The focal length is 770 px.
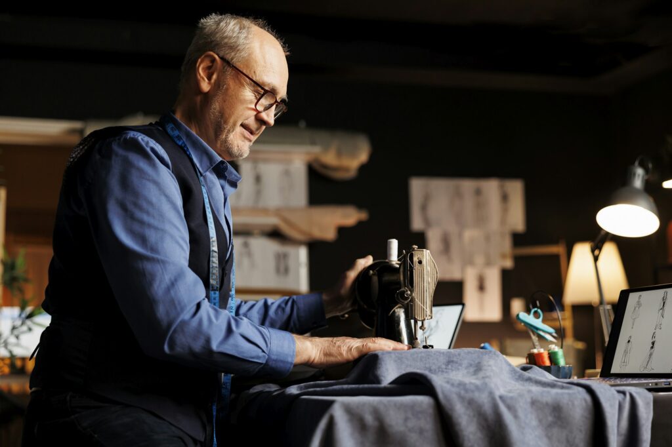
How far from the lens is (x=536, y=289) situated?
20.2ft

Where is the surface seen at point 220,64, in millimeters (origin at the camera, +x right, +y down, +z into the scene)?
(-273, -375, 1817)

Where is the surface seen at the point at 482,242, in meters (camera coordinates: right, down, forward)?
(1.14, 0.15, 6.02)

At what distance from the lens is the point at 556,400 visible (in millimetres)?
1313

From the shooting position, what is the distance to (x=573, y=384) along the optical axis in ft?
4.53

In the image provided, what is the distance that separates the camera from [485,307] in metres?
5.97

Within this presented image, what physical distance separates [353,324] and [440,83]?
4284 millimetres

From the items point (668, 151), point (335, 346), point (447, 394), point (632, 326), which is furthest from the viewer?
point (668, 151)

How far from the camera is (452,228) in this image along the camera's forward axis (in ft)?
19.6

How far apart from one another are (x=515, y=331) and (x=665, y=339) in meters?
4.35

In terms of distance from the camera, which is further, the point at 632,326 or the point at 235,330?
the point at 632,326

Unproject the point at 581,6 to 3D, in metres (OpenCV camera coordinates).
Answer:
(1.65, -1.46, 5.19)

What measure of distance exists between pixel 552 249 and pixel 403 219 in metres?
1.25

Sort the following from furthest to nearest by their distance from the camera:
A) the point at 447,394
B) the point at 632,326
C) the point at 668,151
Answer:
the point at 668,151 > the point at 632,326 > the point at 447,394

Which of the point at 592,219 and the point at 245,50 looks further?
the point at 592,219

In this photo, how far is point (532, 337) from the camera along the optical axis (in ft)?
7.36

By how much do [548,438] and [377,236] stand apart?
14.9ft

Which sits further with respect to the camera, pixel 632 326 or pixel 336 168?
pixel 336 168

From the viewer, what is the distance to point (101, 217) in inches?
58.4

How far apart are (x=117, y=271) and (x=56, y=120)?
4274 millimetres

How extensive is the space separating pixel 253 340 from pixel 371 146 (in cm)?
456

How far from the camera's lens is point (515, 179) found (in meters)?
6.21

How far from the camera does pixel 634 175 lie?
8.32 ft
